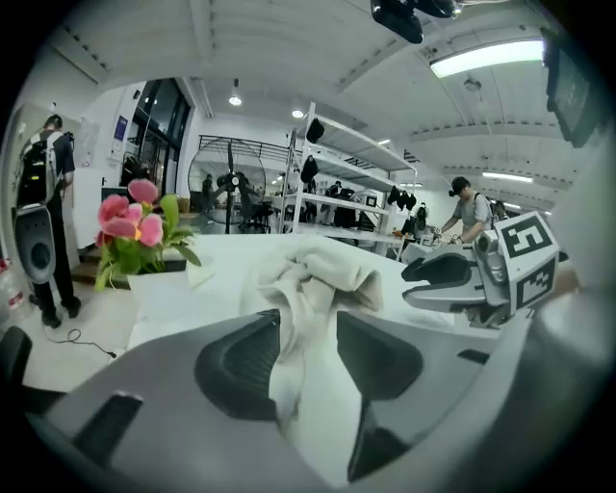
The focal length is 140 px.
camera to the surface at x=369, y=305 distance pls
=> 0.22 m
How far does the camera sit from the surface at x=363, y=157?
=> 2.08 m
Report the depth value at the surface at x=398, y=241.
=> 2.21 m
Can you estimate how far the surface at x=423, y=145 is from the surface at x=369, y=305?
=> 4.21 m
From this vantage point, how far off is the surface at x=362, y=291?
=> 0.22 m
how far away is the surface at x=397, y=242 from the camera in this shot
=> 2.18 m
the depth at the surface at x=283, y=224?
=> 1.94 m
